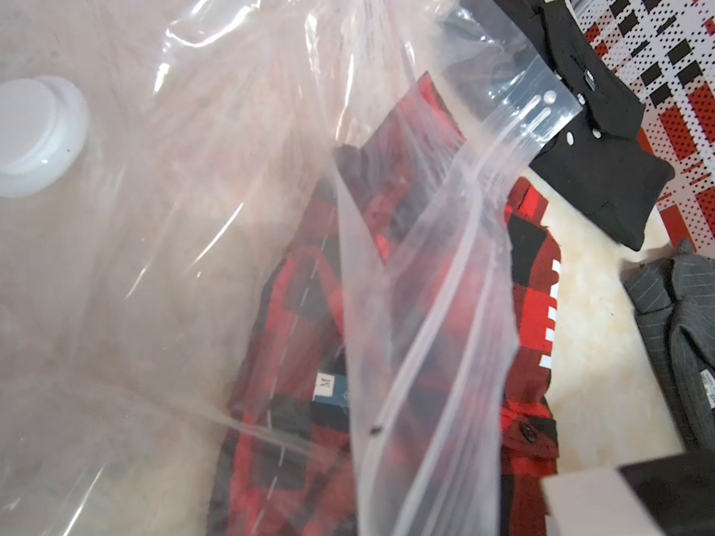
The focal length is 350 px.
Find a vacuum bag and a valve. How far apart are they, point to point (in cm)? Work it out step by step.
Vacuum bag: at (120, 281), depth ~ 17.5 cm
Valve: at (26, 136), depth ~ 17.2 cm
Difference in the image plane ~ 8.1 cm
Depth difference = 17.5 - 17.2 = 0.3 cm
Distance = sqrt(difference in the image plane**2 + depth difference**2) = sqrt(8.1**2 + 0.3**2) = 8.1 cm
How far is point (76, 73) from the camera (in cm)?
19.0
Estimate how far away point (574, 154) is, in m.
0.341
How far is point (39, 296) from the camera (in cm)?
16.0
